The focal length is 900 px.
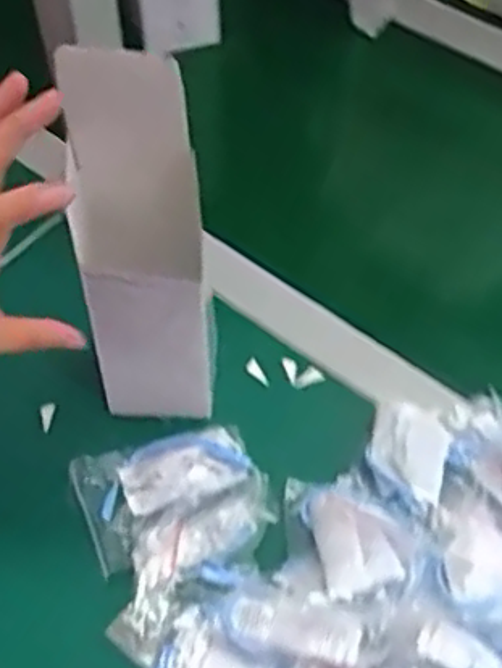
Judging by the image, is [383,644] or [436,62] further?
[436,62]

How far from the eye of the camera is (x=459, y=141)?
798 millimetres

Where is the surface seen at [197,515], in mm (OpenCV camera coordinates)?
(-34, 115, 565)

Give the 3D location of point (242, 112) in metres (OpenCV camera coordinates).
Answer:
(-0.009, -0.229, 0.944)

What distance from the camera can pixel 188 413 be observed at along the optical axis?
613 millimetres

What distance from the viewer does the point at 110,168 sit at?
52.9cm

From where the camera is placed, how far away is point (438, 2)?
86.2 centimetres

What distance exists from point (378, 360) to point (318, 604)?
0.675 ft

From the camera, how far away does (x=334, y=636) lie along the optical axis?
496 millimetres

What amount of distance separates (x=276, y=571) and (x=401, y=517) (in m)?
0.08

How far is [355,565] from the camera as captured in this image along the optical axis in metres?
0.53

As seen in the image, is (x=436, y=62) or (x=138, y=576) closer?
(x=138, y=576)

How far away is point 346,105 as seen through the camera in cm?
84.4

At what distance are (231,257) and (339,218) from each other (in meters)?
0.30

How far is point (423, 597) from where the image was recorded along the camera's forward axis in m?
0.53

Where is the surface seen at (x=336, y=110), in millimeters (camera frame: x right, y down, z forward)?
(79, -207, 854)

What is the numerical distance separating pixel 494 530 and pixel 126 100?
33.2 centimetres

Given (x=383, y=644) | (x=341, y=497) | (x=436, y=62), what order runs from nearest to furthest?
1. (x=383, y=644)
2. (x=341, y=497)
3. (x=436, y=62)

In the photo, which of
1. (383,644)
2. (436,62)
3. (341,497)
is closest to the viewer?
(383,644)

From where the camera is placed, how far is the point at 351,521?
549 mm

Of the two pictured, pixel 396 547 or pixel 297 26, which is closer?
pixel 396 547

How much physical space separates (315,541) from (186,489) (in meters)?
0.09

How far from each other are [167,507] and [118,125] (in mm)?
239
